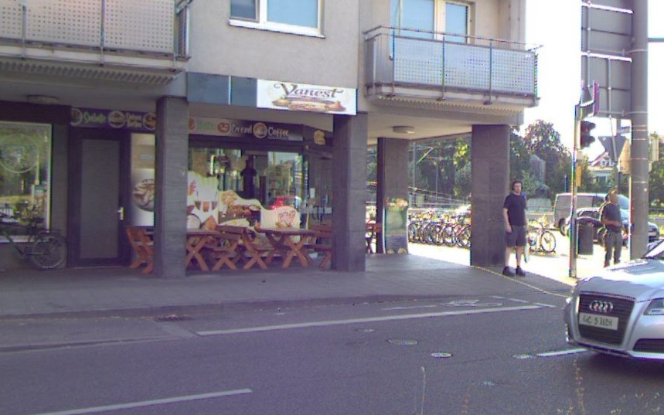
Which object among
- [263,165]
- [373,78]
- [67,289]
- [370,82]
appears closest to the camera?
[67,289]

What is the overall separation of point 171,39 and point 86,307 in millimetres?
5043

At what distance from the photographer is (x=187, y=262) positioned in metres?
15.8

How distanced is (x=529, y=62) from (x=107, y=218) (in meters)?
9.20

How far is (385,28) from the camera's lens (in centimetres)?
1599

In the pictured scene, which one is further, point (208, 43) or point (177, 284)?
point (208, 43)

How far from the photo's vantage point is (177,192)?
1388cm

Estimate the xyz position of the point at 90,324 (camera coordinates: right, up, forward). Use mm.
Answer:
(-2844, -1337, 9589)

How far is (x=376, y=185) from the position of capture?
21.2 metres

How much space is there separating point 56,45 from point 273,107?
4.97 metres

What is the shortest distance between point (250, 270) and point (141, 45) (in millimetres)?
4203

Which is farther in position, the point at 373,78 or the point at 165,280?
the point at 373,78

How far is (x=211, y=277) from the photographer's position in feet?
43.5

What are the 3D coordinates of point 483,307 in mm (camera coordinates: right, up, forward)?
(2118, -1342, 10454)

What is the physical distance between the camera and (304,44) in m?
14.6

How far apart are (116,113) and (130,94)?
5.54 feet

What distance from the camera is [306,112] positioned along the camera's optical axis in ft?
55.0

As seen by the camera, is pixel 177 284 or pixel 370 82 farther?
pixel 370 82

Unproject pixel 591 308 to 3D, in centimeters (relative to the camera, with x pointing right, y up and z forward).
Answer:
(244, -92, 694)

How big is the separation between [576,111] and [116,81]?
29.2ft

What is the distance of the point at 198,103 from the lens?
15.6m

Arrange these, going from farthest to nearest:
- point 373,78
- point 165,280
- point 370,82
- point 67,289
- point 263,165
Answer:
point 263,165, point 373,78, point 370,82, point 165,280, point 67,289

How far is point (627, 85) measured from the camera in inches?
730
